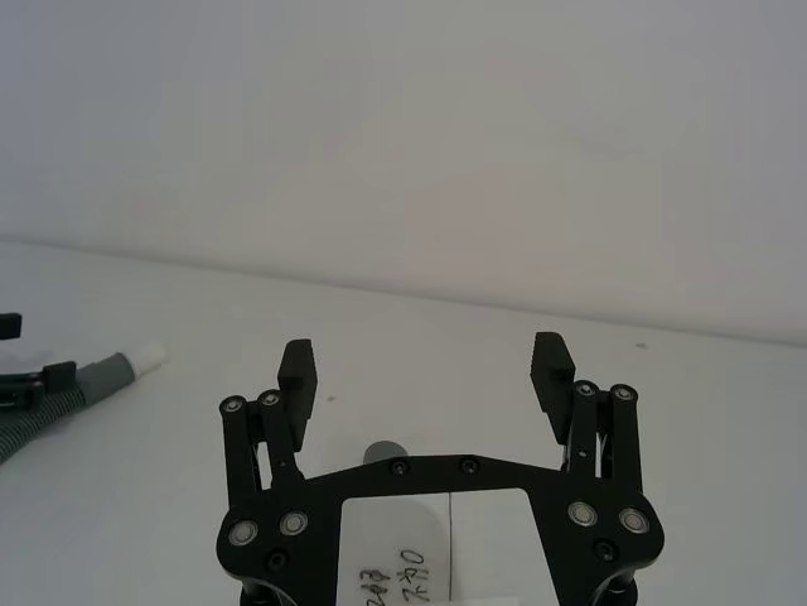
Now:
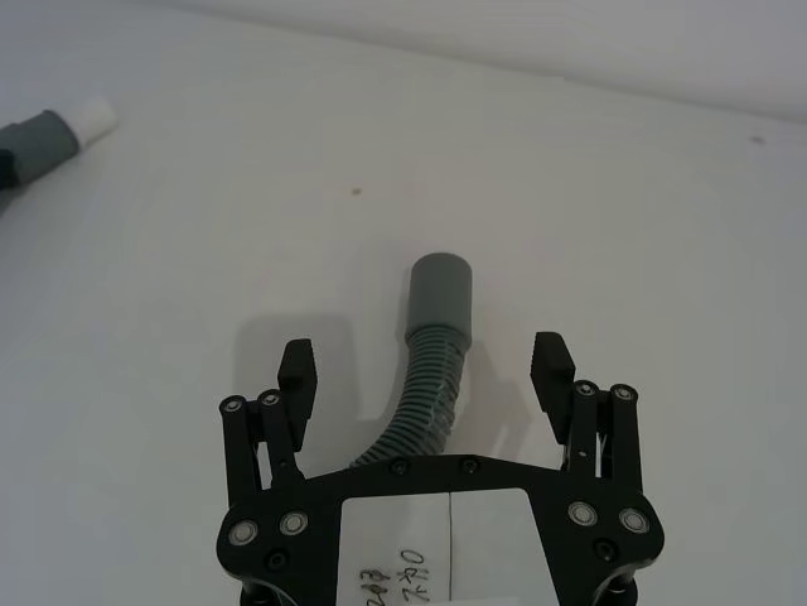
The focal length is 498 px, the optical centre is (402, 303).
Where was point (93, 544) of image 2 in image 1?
out of view
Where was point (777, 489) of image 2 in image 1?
out of view
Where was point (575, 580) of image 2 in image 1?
on the gripper
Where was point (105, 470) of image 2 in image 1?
out of view
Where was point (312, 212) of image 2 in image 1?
hidden
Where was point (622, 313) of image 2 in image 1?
hidden
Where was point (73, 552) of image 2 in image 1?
out of view
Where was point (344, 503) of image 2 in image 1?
on the gripper
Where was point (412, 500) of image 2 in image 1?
on the gripper
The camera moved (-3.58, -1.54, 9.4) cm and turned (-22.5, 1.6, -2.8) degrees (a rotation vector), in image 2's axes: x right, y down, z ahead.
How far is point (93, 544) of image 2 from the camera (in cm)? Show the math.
Same point in image 1: out of view, so can't triangulate
Depth by eye ≈ 17.7 cm
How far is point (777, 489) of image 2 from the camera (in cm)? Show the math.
Same point in image 1: out of view, so can't triangulate
Depth by eye ≈ 20.5 cm
